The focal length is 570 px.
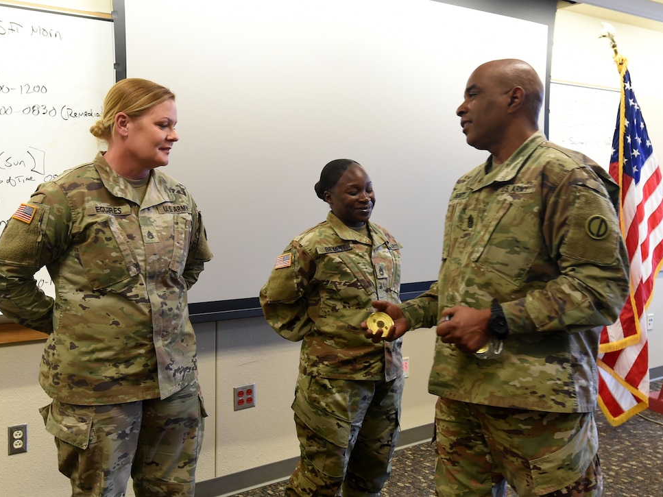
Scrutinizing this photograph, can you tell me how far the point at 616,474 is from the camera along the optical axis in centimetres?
286

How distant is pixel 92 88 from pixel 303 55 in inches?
37.4

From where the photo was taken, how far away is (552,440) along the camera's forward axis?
1299 millimetres

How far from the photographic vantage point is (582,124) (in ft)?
12.7

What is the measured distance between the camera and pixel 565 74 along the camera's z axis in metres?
3.76

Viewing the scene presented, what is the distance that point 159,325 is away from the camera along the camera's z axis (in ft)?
5.26

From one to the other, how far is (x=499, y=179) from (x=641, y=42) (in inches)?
140

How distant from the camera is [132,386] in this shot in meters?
1.56

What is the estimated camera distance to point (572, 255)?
4.11 feet

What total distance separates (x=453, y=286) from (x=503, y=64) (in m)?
0.56

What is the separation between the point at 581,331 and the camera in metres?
1.31

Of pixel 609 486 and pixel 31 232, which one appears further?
pixel 609 486

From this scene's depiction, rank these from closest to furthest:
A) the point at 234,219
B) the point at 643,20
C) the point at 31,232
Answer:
the point at 31,232
the point at 234,219
the point at 643,20

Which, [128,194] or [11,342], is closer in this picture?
[128,194]

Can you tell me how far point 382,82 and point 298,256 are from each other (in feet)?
4.43

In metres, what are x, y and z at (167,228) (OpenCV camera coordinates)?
(-0.48, -0.06, 1.65)

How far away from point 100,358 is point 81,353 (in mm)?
53

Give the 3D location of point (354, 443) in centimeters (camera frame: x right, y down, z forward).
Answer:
(8, 67, 196)

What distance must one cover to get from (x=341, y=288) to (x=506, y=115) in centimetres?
80

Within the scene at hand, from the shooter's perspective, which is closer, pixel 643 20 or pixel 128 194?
pixel 128 194

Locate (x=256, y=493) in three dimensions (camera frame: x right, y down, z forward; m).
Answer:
(-0.35, 1.13, 2.63)

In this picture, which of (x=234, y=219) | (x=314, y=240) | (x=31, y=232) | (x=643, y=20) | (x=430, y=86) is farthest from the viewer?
(x=643, y=20)

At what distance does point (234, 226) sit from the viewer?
2527mm
